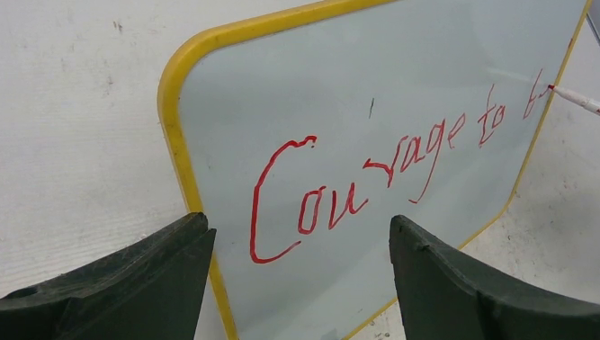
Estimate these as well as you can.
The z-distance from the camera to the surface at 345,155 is 0.206m.
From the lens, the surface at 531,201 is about 0.504m away.
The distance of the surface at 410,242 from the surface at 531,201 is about 0.477m.
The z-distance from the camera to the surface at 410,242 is 0.114m.
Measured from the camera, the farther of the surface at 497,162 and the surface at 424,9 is the surface at 497,162.
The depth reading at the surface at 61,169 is 0.322m.
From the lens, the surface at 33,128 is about 0.324m away.
